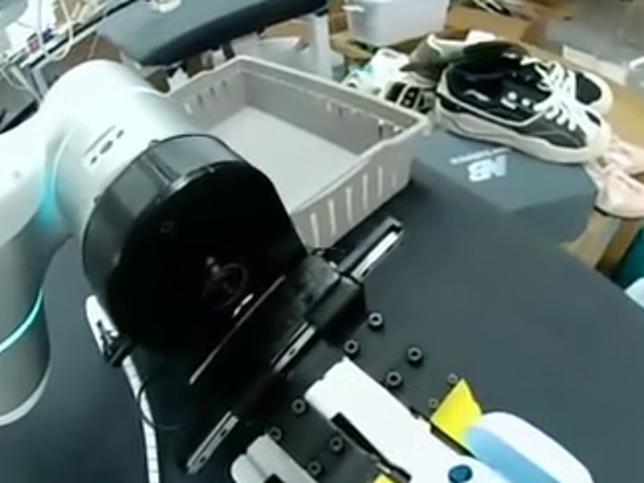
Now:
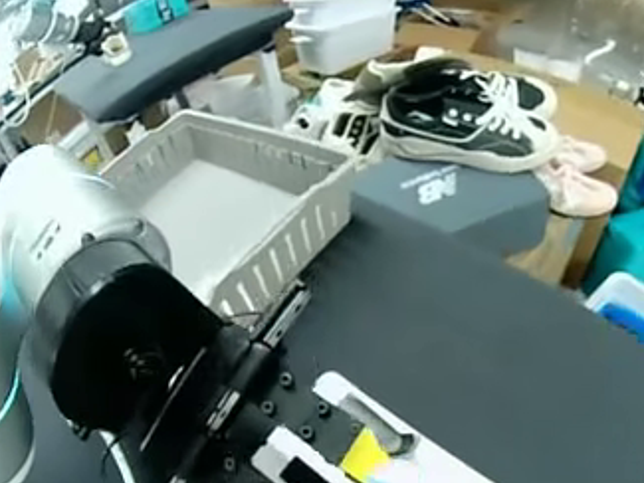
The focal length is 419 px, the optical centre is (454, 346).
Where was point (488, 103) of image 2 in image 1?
[546, 92]
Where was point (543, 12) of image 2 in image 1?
[593, 13]
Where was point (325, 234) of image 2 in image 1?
[383, 194]
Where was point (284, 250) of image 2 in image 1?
[342, 203]
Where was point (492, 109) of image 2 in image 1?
[550, 98]
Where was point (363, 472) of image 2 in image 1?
[454, 427]
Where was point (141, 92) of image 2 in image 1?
[189, 39]
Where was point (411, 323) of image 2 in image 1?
[464, 293]
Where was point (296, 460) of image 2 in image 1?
[338, 417]
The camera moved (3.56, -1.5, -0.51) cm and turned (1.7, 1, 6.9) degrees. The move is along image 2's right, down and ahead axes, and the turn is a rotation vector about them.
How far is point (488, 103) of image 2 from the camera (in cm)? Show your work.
In image 1: (546, 92)
Lens distortion: too large to triangulate
Estimated depth ~ 59.3 cm
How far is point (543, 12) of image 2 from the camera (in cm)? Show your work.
In image 1: (593, 13)
Lens distortion: too large to triangulate
Estimated depth ~ 286.7 cm
